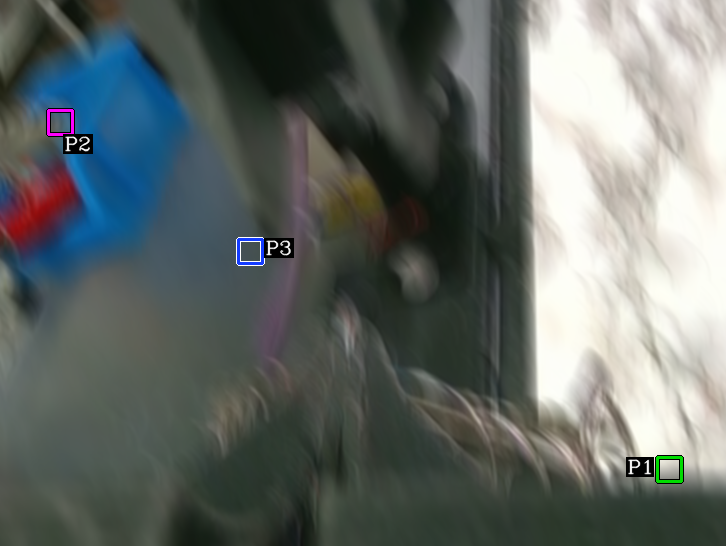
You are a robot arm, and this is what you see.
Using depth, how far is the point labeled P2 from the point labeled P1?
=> 72.8 cm
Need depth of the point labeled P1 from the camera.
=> 36.9 cm
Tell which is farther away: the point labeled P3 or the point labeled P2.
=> The point labeled P2
